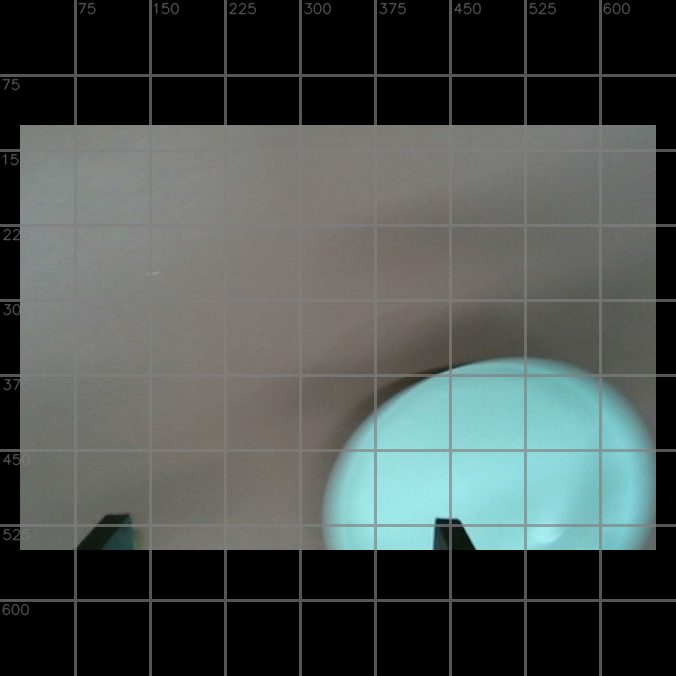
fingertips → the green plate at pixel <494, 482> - 0.215 metres
